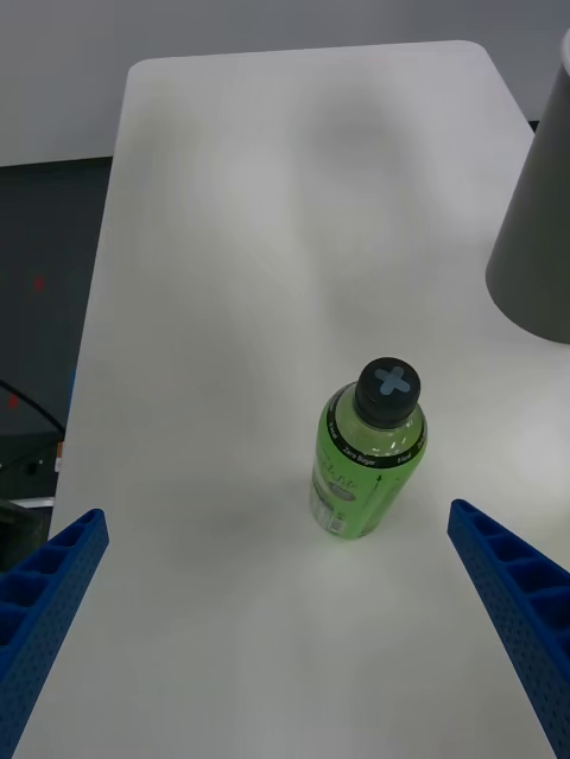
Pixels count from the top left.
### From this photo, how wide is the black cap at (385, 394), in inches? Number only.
1.1

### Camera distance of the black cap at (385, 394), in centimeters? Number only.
22.1

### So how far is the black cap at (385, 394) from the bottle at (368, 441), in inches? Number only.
1.4

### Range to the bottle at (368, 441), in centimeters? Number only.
24.4

